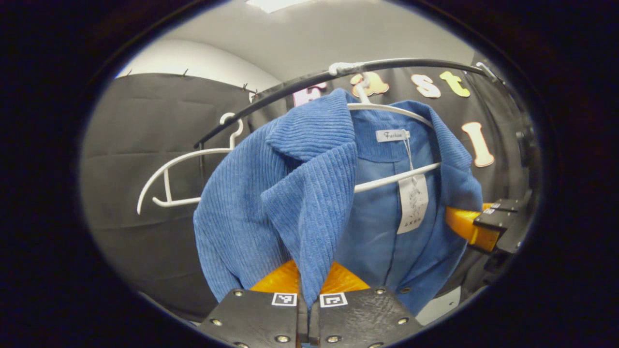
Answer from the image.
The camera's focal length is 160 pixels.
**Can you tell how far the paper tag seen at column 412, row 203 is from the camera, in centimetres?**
17.8

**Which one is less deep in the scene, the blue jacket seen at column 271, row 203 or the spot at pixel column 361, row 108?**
blue jacket seen at column 271, row 203

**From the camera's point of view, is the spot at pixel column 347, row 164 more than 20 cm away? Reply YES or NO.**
NO

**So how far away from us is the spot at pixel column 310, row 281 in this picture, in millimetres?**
76

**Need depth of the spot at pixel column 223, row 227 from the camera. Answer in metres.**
0.113

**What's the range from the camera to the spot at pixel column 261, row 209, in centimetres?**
12.6

